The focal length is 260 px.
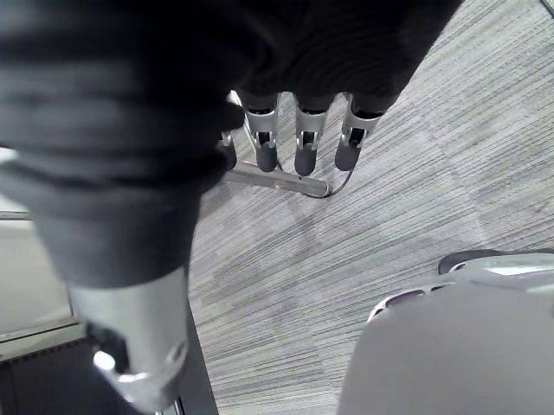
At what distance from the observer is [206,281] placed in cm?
89.4

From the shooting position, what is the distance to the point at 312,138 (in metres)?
0.155

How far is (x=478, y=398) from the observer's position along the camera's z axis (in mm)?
114

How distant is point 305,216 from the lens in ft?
2.253

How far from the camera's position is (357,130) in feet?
0.432

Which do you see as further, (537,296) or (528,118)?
(528,118)

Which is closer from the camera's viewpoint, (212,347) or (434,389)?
(434,389)

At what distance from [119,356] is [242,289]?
0.763 m

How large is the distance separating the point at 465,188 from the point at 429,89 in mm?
216

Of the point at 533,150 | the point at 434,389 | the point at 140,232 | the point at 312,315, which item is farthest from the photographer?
the point at 312,315

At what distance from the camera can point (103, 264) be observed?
56 mm

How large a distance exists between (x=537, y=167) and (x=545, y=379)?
51.9cm

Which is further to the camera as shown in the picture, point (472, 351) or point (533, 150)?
point (533, 150)

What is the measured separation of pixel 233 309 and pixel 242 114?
0.834m

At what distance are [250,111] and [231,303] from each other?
0.787m

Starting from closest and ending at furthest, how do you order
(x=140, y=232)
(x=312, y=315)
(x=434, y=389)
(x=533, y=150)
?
(x=140, y=232)
(x=434, y=389)
(x=533, y=150)
(x=312, y=315)

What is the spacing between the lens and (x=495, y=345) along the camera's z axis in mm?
132

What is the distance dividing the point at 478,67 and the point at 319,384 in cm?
78.8

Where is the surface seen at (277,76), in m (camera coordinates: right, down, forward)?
(0.002, -0.041, 0.076)

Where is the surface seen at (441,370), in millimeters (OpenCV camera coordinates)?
(88, 78, 133)

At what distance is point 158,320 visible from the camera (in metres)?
0.068

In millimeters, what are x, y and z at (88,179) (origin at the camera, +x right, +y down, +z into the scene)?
(-33, -7, 48)

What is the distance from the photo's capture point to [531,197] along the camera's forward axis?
458 millimetres
